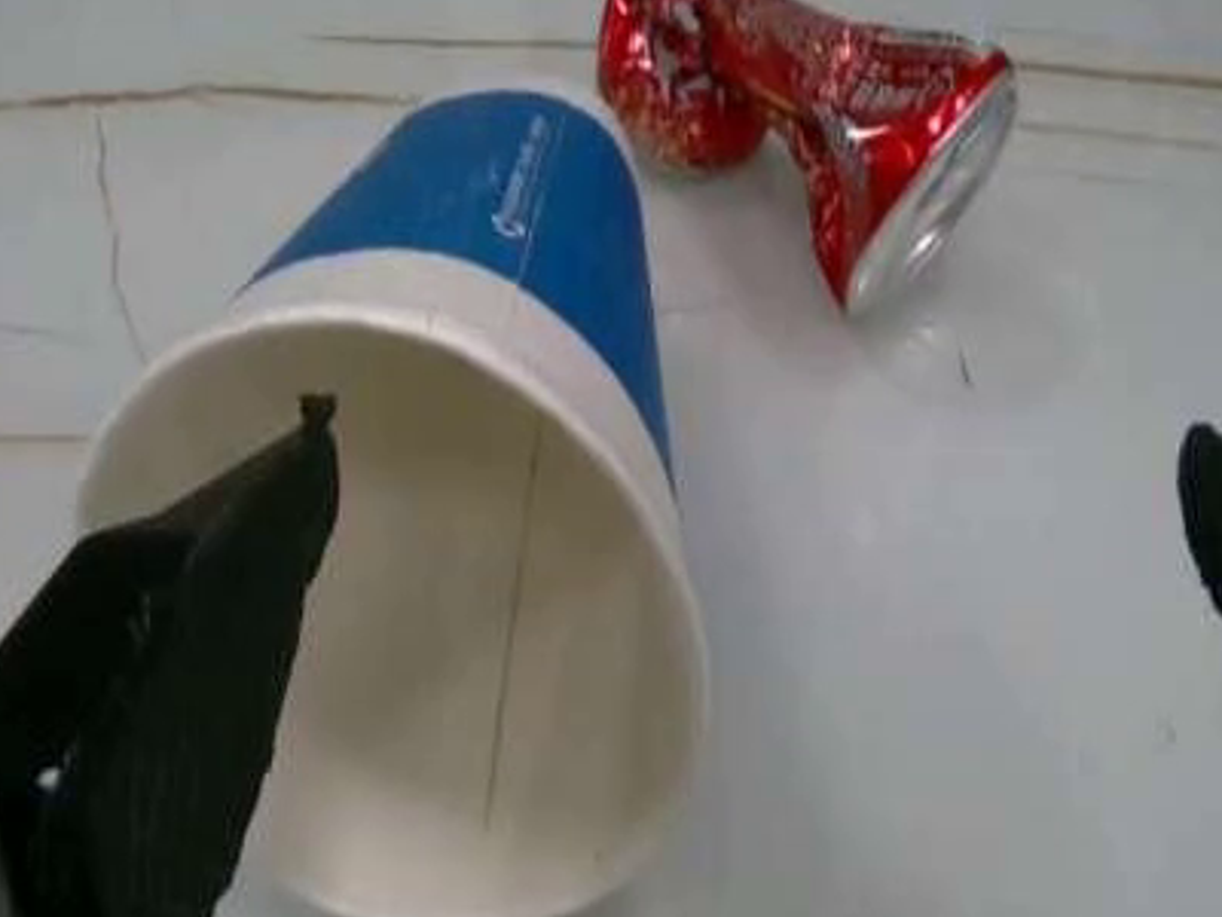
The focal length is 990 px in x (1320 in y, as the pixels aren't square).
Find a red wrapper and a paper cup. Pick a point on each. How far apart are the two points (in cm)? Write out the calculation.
Red wrapper: at (890, 117), depth ≈ 22.9 cm
Paper cup: at (490, 729), depth ≈ 17.8 cm
Gap across the image ≈ 12.6 cm
Depth gap = 22.9 - 17.8 = 5.1 cm
Total distance = √(gap across the image² + depth gap²) = √(12.6² + 5.1²) = 13.6 cm
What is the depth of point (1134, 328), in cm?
26.1
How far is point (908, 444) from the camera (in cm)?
23.7
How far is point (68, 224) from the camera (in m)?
0.286
